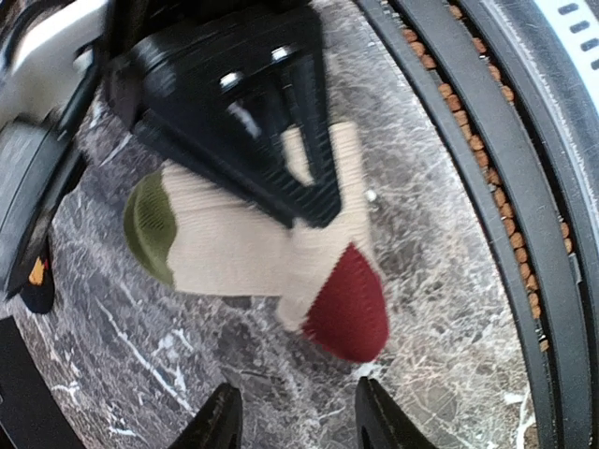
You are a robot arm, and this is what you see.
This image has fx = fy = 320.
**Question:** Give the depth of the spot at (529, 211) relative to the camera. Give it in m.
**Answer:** It's 0.125 m away.

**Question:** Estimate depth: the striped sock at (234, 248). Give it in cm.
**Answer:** The depth is 15.8 cm.

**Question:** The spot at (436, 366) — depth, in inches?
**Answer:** 5.8 in or so.

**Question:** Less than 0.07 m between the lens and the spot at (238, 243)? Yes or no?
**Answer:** No

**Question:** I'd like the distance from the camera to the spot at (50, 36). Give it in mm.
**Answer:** Somewhere near 58 mm.

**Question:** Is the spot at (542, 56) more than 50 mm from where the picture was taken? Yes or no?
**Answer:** Yes

